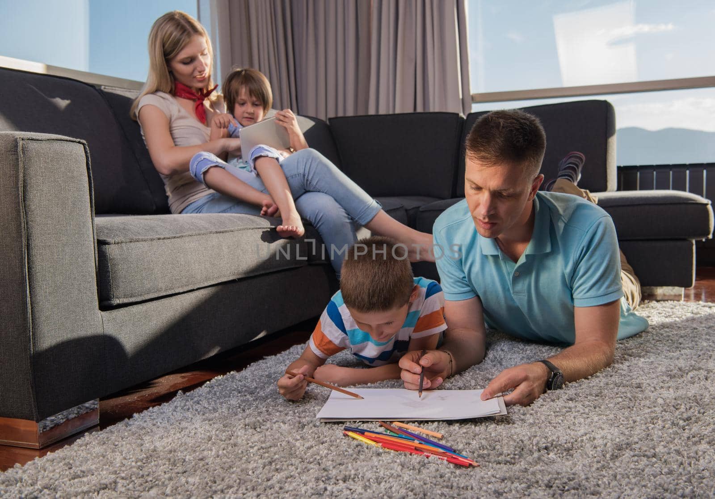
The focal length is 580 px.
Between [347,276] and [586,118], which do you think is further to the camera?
[586,118]

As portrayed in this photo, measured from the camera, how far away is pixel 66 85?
189cm

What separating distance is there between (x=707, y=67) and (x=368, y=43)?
2.14m

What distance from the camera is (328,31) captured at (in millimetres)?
4016

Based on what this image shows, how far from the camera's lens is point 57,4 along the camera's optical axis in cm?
264

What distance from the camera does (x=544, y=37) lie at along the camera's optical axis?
390 centimetres

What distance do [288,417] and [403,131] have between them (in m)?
2.17

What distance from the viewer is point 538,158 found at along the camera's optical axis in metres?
1.15

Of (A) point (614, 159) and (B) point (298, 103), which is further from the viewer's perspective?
(B) point (298, 103)

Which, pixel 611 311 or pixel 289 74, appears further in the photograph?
pixel 289 74

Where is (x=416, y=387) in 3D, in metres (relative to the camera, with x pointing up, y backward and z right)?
(-0.27, -1.15, 0.12)

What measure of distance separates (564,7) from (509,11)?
351 mm

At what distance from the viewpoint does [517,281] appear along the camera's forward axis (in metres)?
1.34

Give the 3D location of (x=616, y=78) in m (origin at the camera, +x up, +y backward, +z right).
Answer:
(1.10, -3.74, 1.67)

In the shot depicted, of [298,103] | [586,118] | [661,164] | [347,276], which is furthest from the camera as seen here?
[298,103]

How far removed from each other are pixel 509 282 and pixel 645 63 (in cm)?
301

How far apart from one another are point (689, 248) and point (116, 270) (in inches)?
79.9

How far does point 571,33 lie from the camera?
3.82 m

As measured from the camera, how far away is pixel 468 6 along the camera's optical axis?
3986 millimetres

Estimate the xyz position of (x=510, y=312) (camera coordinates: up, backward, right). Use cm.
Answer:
(-16, -145, 38)

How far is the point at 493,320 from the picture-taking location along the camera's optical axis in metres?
1.58

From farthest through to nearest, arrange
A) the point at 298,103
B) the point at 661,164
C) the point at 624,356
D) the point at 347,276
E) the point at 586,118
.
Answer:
the point at 298,103 → the point at 661,164 → the point at 586,118 → the point at 624,356 → the point at 347,276

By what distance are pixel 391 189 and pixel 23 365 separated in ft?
7.13
